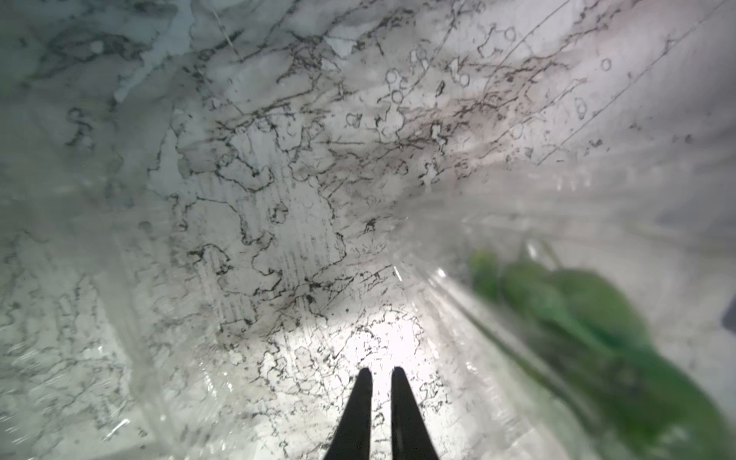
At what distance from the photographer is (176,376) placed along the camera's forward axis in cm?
12.1

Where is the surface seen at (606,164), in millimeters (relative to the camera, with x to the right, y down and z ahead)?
(118, -33, 131)

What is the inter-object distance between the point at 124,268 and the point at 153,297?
0.016 meters

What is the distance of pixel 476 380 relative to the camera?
0.144 metres

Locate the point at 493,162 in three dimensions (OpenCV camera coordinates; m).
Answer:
(0.057, -0.032, 0.123)

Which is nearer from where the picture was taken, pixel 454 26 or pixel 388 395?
pixel 454 26

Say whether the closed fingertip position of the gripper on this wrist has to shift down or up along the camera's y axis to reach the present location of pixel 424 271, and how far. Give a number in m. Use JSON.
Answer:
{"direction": "up", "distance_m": 0.033}

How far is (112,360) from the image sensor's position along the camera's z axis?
0.116 metres

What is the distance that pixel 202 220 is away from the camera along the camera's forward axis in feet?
0.364

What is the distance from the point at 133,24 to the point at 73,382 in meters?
0.145

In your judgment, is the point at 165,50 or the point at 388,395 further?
the point at 388,395

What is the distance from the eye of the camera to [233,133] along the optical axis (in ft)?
0.350

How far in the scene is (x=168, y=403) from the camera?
4.84 inches

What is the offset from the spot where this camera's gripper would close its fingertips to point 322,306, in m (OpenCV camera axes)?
(-0.025, -0.018, 0.029)

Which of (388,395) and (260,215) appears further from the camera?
(388,395)

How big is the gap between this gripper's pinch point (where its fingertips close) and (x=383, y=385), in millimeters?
48

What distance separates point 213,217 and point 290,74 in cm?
6.5

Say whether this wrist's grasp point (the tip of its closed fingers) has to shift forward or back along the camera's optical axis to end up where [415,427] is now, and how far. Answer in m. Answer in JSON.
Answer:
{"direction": "back", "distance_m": 0.034}

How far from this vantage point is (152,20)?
0.096 metres

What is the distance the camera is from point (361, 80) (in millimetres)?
109

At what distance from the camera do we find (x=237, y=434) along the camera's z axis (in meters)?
0.131

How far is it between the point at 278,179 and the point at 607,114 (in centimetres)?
16.0

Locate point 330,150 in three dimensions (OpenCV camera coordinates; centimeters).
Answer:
(-1.9, -3.4, 11.3)

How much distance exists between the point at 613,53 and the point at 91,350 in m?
0.272
